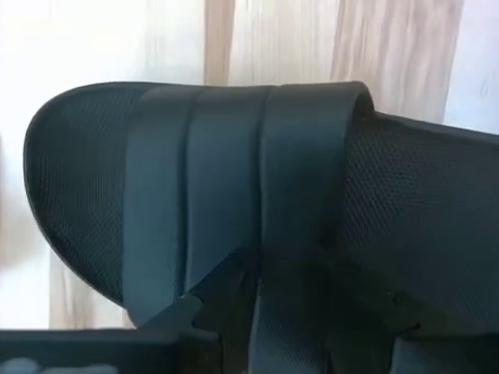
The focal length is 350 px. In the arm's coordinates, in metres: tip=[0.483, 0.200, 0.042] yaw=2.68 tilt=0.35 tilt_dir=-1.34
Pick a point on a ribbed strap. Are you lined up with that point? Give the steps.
Ribbed strap: pixel (226, 184)
Spot straight below the gripper: (283, 257)
Error right in the image ≈ -0.018 m
Error up in the image ≈ 0.022 m
Image right, in the arm's axes = (cos(yaw), sin(yaw)) = (cos(2.68), sin(2.68)) = (-0.895, 0.445)
Image up, in the arm's axes = (-sin(yaw), cos(yaw)) = (-0.445, -0.895)
Move = error right × image right + error up × image up = -0.018 × (-0.895, 0.445) + 0.022 × (-0.445, -0.895) = (0.006, -0.028) m
New position = tip + move = (0.483, 0.200) + (0.006, -0.028) = (0.489, 0.172) m
Length of the move = √(0.006² + (-0.028)²) = 0.029 m
Lined up (within 0.02 m)? 0.029 ≥ 0.02, so no
